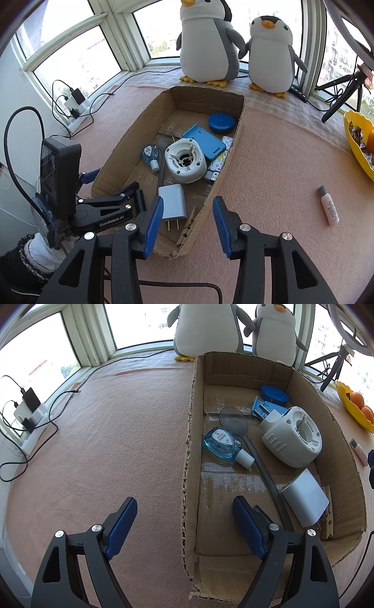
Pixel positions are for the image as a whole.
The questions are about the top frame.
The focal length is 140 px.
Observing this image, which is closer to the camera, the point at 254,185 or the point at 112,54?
the point at 254,185

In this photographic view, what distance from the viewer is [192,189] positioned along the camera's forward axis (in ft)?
0.70

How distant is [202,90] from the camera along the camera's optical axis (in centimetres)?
24.9

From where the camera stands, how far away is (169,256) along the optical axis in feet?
0.40

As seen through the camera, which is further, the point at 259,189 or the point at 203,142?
the point at 203,142

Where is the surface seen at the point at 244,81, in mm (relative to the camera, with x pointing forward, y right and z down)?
(348, 164, -234)

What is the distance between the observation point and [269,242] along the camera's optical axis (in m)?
0.07

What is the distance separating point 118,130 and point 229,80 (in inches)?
13.37

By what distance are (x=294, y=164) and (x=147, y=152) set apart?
0.26 m

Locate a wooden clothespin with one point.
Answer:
(188, 225)

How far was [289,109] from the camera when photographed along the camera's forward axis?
0.867 ft

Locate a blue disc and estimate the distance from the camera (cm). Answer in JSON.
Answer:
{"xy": [221, 121], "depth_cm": 24.9}

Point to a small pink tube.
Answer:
(328,206)

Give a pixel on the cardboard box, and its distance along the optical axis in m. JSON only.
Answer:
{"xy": [131, 138], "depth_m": 0.238}

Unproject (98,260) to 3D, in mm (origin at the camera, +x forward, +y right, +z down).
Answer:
(55, -50, 55)

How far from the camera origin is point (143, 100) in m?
0.39

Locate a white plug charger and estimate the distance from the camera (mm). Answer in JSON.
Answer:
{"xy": [173, 201], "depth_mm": 184}

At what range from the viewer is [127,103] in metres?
0.41

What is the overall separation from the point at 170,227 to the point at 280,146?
228mm

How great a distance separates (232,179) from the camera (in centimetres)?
21.3

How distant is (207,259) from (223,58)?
41.8cm

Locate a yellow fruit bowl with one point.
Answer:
(356, 147)

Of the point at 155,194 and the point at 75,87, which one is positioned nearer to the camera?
the point at 155,194
